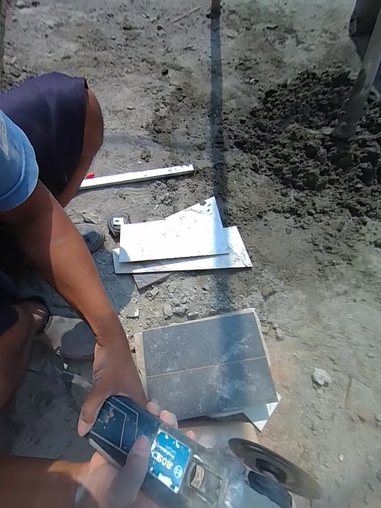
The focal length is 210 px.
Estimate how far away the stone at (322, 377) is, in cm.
52.1
